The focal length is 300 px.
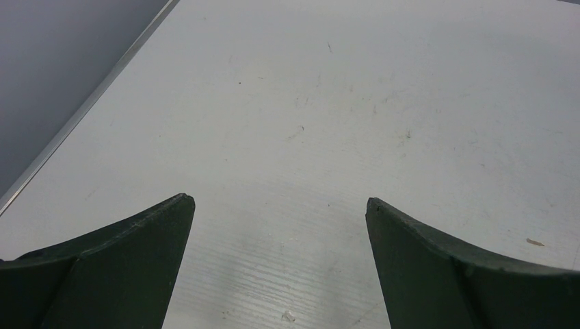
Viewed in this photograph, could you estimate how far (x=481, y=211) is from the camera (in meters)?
0.236

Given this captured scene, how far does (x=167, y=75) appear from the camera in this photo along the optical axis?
30.2 cm

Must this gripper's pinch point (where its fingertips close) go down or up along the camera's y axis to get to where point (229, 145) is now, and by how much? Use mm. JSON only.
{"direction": "up", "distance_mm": 37}

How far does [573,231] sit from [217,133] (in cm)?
30.1

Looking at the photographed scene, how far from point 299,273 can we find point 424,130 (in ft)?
0.573

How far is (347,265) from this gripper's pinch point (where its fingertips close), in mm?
95

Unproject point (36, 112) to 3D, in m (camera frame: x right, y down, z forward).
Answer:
(-0.228, -0.051, 0.265)

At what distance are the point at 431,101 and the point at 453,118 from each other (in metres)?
0.027

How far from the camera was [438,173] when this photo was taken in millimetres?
253

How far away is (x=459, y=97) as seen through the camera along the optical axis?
0.298 meters

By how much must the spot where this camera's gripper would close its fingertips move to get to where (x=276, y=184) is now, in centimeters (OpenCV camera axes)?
(-0.4, -0.3, 9.4)

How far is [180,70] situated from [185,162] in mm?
114

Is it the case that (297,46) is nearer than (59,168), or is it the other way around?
(59,168)

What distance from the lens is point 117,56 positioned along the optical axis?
34.2 cm

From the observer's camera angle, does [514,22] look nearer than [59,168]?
No

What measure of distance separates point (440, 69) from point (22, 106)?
1.323ft

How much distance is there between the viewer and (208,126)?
10.67 inches

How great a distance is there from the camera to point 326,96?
0.293m

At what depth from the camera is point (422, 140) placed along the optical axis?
0.886 feet

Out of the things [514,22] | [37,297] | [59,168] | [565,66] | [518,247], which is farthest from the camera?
[514,22]

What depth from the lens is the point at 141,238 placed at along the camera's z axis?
0.099 m

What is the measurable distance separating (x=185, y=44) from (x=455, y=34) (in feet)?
1.036

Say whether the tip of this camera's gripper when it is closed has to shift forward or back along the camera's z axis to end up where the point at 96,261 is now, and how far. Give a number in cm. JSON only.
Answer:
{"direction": "back", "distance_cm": 7.3}

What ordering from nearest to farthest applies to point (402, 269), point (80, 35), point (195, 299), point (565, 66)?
1. point (402, 269)
2. point (195, 299)
3. point (80, 35)
4. point (565, 66)

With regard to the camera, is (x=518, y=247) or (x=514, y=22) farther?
(x=514, y=22)

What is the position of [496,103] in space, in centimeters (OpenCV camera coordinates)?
(20.9, -6.5, 29.5)

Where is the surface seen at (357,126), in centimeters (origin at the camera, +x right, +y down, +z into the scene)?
(6.4, -3.9, 27.6)
